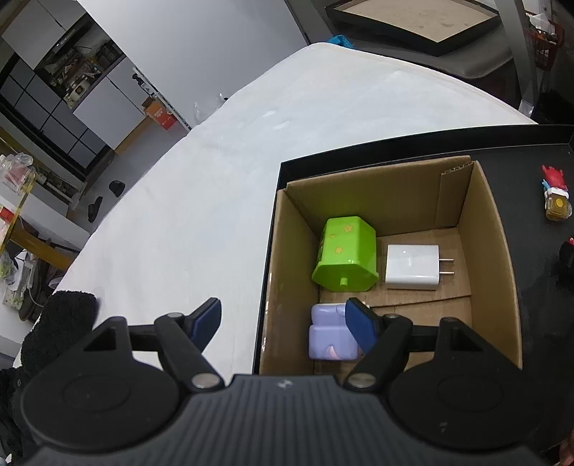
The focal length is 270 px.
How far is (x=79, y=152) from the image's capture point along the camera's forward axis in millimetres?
2362

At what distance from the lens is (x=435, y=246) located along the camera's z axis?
0.199 meters

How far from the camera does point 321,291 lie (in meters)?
0.245

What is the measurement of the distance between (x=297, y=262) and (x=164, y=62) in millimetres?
1424

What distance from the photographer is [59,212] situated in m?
2.139

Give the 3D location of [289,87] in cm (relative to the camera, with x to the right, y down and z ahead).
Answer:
(1.4, -30.8, 48.2)

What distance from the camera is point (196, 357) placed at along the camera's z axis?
7.0cm

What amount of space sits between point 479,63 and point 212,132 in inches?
23.06

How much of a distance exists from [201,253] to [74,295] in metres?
0.328

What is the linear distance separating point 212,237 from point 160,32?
1.304 m

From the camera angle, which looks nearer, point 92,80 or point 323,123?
point 323,123

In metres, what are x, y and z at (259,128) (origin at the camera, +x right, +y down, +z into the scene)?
(-0.042, -0.199, 0.455)

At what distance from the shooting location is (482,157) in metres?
0.233

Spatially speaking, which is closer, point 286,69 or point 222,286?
point 222,286

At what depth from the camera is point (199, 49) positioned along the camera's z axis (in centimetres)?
110.9

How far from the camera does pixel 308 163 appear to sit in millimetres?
316

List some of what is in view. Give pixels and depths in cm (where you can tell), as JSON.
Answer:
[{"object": "white charger plug", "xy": [412, 267], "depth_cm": 19.9}, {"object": "black tray", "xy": [530, 143]}, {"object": "cardboard box", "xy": [494, 251], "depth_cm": 12.8}, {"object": "white cloth-covered table", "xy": [215, 179], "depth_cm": 43.7}, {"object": "green toy house", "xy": [346, 258], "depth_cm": 19.9}, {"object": "purple toy", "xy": [329, 333], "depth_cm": 18.6}]

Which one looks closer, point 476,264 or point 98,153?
point 476,264
